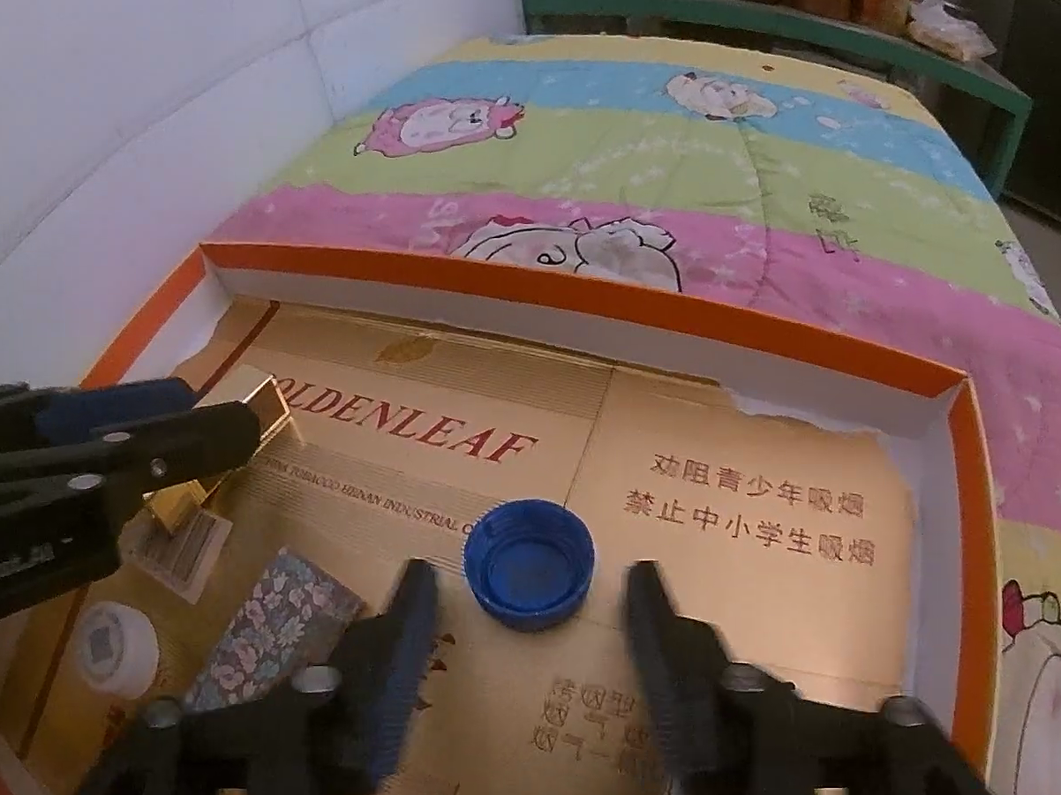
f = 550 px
Input: For someone behind the camera facing the same way, is the shallow orange-rimmed cardboard tray at (802, 380) on their right-hand side?
Output: Yes.
Input: Splitting the image down the middle and listing items per half, on which half's list, right or left, does the shallow orange-rimmed cardboard tray at (802, 380) not appear?
Output: Left.
